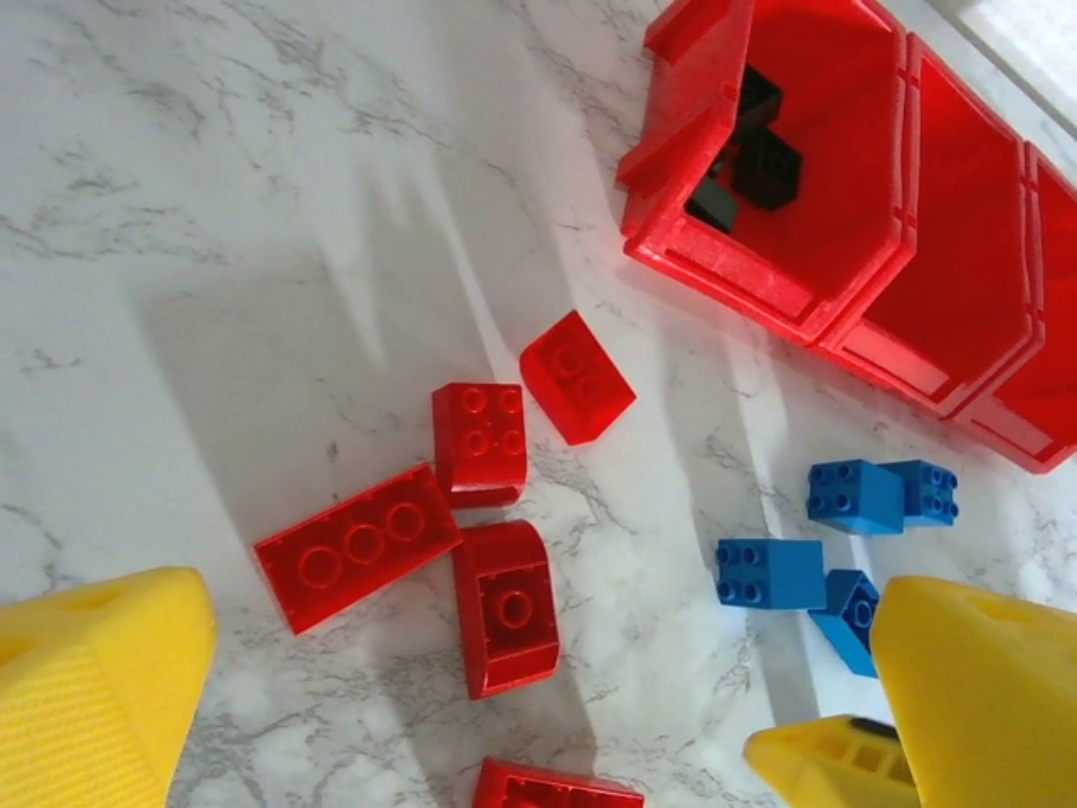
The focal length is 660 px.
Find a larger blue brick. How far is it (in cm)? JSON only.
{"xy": [764, 573], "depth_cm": 29.9}
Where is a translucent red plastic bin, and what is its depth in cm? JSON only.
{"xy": [906, 217], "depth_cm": 32.0}
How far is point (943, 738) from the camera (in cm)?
8.0
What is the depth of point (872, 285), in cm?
32.6
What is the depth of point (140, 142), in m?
0.228
